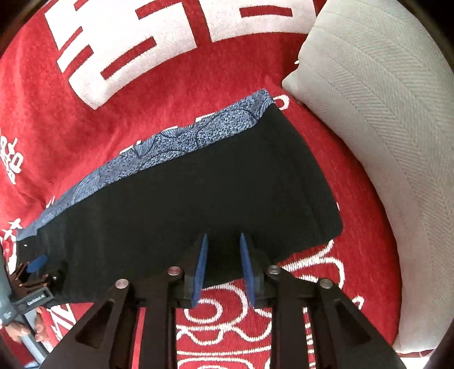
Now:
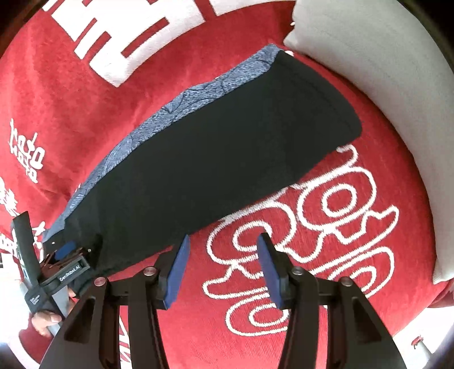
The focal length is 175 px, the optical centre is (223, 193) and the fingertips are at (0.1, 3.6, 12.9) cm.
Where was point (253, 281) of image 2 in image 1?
[200, 347]
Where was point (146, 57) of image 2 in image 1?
[127, 81]
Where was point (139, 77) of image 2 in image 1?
[118, 102]
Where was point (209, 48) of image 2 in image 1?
[197, 78]
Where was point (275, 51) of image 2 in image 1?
[265, 103]
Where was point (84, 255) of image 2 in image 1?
[48, 285]
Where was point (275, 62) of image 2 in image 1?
[263, 117]
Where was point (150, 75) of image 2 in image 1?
[130, 101]
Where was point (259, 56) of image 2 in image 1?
[247, 104]
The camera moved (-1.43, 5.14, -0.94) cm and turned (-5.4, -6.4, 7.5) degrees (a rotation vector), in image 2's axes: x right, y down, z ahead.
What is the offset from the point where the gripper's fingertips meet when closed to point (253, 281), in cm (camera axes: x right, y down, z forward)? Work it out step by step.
In image 1: (200, 347)
Lens distortion: too large to triangulate
Depth by eye ~ 13.0 cm
Right of the camera ~ 2.5 cm
Down from the camera ~ 7.3 cm
From the fingertips = (right, down, depth) - fingertips = (2.5, 7.3, 13.0) - (0.1, 3.6, 12.9) = (2.4, 3.7, 0.1) cm
Between the fingers? no
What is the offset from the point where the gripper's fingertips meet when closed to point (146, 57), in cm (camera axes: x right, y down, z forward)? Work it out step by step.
In image 1: (127, 81)
Lens distortion: too large to triangulate
Depth by eye ~ 17.7 cm
Right of the camera ~ -11.1 cm
Down from the camera ~ -19.7 cm
From the fingertips = (right, down, depth) - fingertips = (-11.1, -19.7, 17.7) - (0.1, 3.6, 12.9) = (-11.2, -23.3, 4.8) cm
Between the fingers? no
